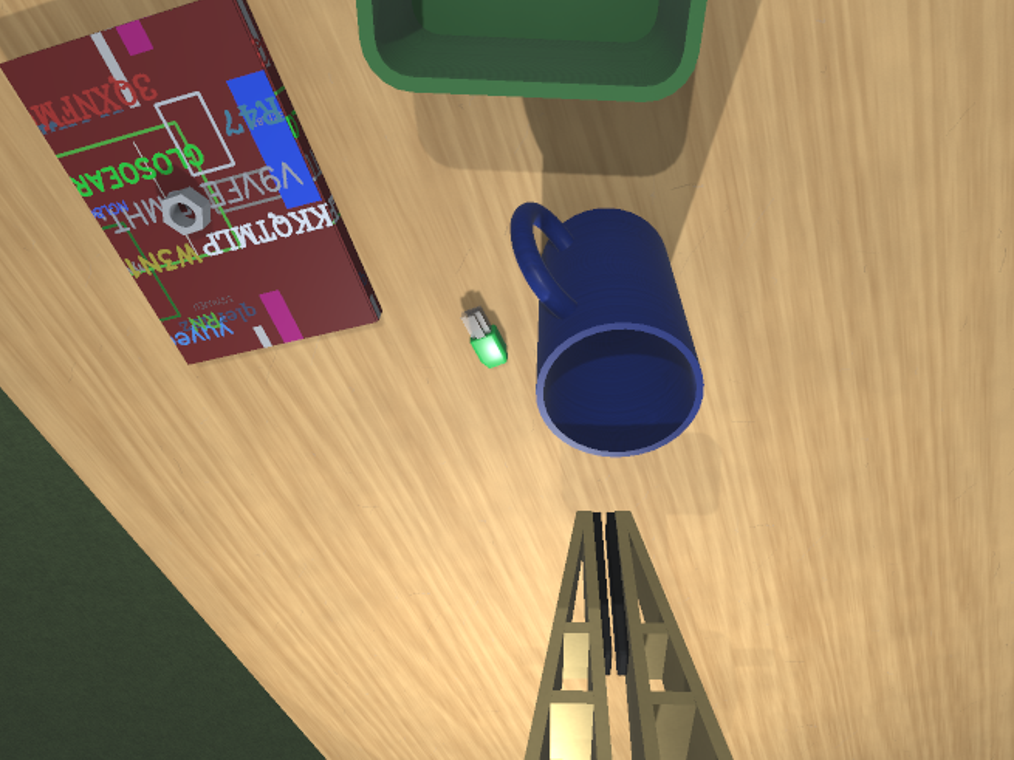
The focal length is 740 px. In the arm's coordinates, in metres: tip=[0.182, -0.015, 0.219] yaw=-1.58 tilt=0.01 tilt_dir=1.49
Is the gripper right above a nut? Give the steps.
Nut: at (181, 220)
Going straight down, the gripper lands at: (573, 125)
Gap right in the picture ≈ -0.196 m
Gap up in the picture ≈ -0.041 m
Picture right, in the arm's axes = (cos(yaw), sin(yaw)) = (cos(-1.58), sin(-1.58)) = (-0.009, -1.000)
Picture up, in the arm's axes = (-sin(yaw), cos(yaw)) = (1.000, -0.009)
Move = gap right * picture right + gap up * picture up = -0.196 * (-0.009, -1.000) + (-0.041) * (1.000, -0.009) = (-0.039, 0.196) m
Goal = tip + move = (0.182, -0.015) + (-0.039, 0.196) = (0.143, 0.181) m
Length of the move = sqrt((-0.039)^2 + 0.196^2) = 0.200 m
Lined up (within 0.02 m)? 0.200 >= 0.02, so no
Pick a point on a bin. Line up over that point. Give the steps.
Bin: at (533, 6)
Going straight down, the gripper lands at: (573, 125)
Gap right in the picture ≈ -0.018 m
Gap up in the picture ≈ 0.053 m
Picture right, in the arm's axes = (cos(yaw), sin(yaw)) = (cos(-1.58), sin(-1.58)) = (-0.009, -1.000)
Picture up, in the arm's axes = (-sin(yaw), cos(yaw)) = (1.000, -0.009)
Move = gap right * picture right + gap up * picture up = -0.018 * (-0.009, -1.000) + 0.053 * (1.000, -0.009) = (0.053, 0.018) m
Goal = tip + move = (0.182, -0.015) + (0.053, 0.018) = (0.235, 0.003) m
Length of the move = sqrt(0.053^2 + 0.018^2) = 0.056 m
Lined up before the move (within 0.02 m)? 0.056 >= 0.02, so no
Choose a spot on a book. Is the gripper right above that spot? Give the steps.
Book: at (211, 140)
Going straight down, the gripper lands at: (573, 125)
Gap right in the picture ≈ -0.173 m
Gap up in the picture ≈ -0.002 m
Picture right, in the arm's axes = (cos(yaw), sin(yaw)) = (cos(-1.58), sin(-1.58)) = (-0.009, -1.000)
Picture up, in the arm's axes = (-sin(yaw), cos(yaw)) = (1.000, -0.009)
Move = gap right * picture right + gap up * picture up = -0.173 * (-0.009, -1.000) + (-0.002) * (1.000, -0.009) = (0.000, 0.173) m
Goal = tip + move = (0.182, -0.015) + (0.000, 0.173) = (0.182, 0.158) m
Length of the move = sqrt(0.000^2 + 0.173^2) = 0.173 m
Lined up (within 0.02 m)? 0.173 >= 0.02, so no
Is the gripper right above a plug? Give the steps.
Plug: at (485, 338)
Going straight down, the gripper lands at: (573, 125)
Gap right in the picture ≈ -0.048 m
Gap up in the picture ≈ -0.114 m
Picture right, in the arm's axes = (cos(yaw), sin(yaw)) = (cos(-1.58), sin(-1.58)) = (-0.009, -1.000)
Picture up, in the arm's axes = (-sin(yaw), cos(yaw)) = (1.000, -0.009)
Move = gap right * picture right + gap up * picture up = -0.048 * (-0.009, -1.000) + (-0.114) * (1.000, -0.009) = (-0.114, 0.049) m
Goal = tip + move = (0.182, -0.015) + (-0.114, 0.049) = (0.068, 0.034) m
Length of the move = sqrt((-0.114)^2 + 0.049^2) = 0.124 m
Lined up (within 0.02 m)? 0.124 >= 0.02, so no
